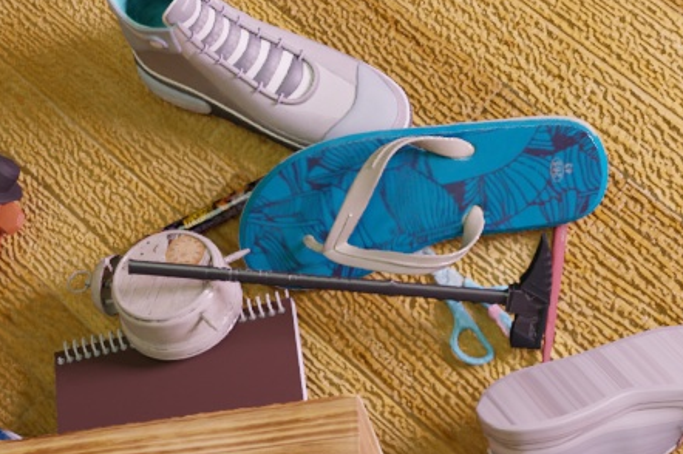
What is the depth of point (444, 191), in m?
1.073
